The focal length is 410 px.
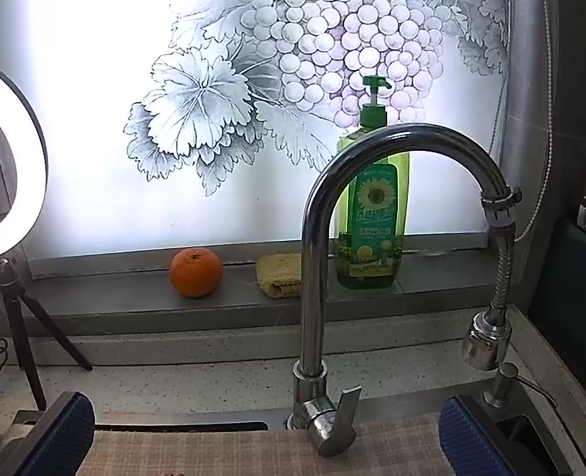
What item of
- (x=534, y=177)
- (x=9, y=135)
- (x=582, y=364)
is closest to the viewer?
(x=9, y=135)

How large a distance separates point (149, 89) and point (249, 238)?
254 millimetres

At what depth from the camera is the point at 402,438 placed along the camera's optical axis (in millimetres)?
382

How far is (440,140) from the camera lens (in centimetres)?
29.2

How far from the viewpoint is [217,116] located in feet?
1.689

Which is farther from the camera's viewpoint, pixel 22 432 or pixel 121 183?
pixel 121 183

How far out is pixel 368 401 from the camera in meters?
0.481

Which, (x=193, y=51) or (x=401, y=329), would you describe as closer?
(x=193, y=51)

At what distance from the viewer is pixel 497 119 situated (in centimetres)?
54.7

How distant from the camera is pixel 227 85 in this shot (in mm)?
498

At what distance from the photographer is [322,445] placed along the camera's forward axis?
359 mm

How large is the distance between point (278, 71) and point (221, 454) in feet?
1.480

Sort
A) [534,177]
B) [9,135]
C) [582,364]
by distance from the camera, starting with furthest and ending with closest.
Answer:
[534,177]
[582,364]
[9,135]

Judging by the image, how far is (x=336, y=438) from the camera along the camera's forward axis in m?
0.358

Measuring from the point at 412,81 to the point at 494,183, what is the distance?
270mm

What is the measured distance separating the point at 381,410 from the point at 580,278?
33.0 centimetres

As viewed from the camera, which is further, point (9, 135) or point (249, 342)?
point (249, 342)

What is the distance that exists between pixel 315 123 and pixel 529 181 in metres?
0.321

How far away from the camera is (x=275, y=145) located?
541 millimetres

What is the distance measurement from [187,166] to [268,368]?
0.296m

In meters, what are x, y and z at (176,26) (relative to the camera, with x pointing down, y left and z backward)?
(-0.268, 0.139, -0.453)

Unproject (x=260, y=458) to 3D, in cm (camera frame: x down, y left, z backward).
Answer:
(21.8, 3.0, -36.6)

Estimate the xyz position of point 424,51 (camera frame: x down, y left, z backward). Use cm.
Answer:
(-25.4, -18.0, -49.9)
